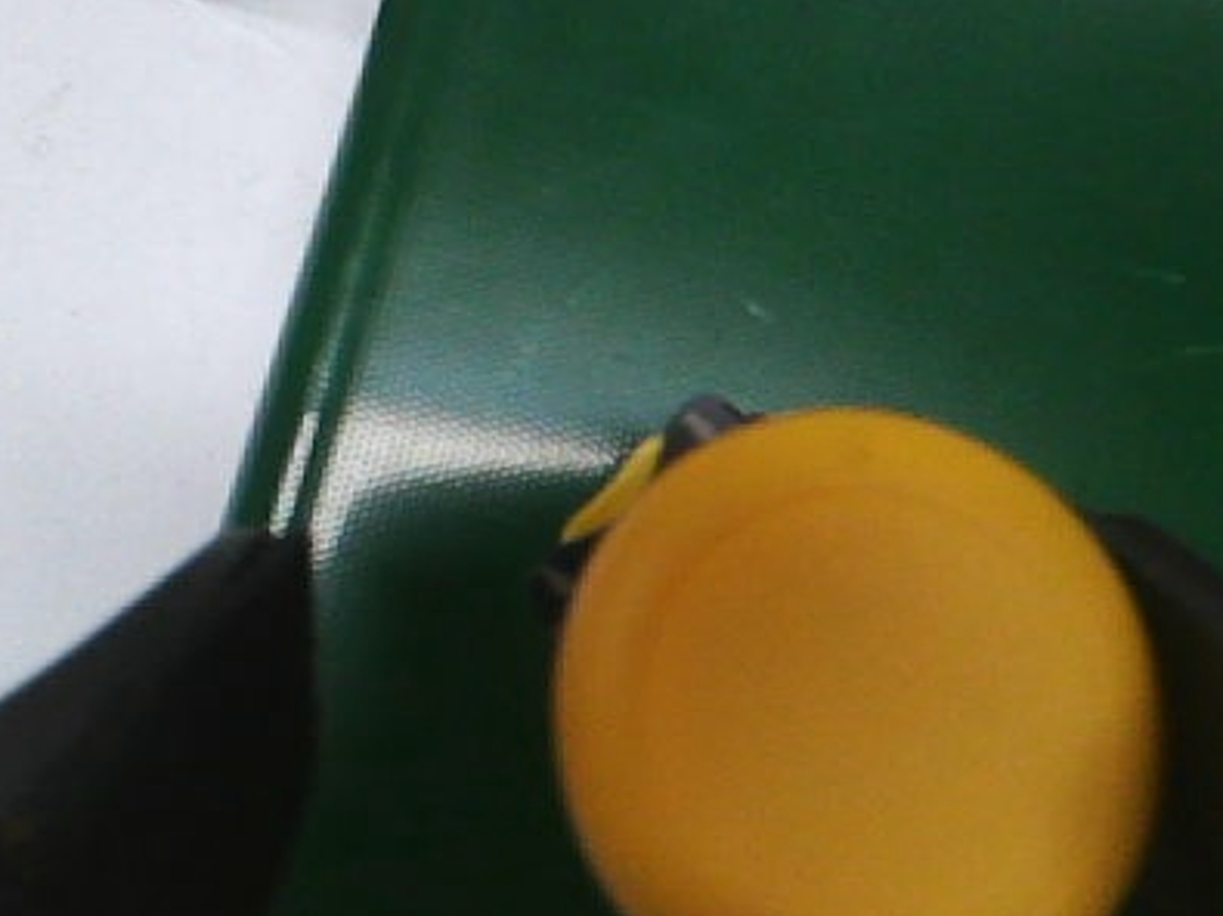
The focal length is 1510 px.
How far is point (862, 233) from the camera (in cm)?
17.8
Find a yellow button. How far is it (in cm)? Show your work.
Position in the image: (862, 713)
Edges: (555, 725), (1156, 725)
Size in the image = 1156 - 555 = 601 px
Physical size ≈ 4.0 cm
Distance from the camera = focal length * physical size / size in the image = 1510 * 4.0 / 601 = 10.0 cm
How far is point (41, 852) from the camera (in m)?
0.077
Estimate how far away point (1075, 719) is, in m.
0.100
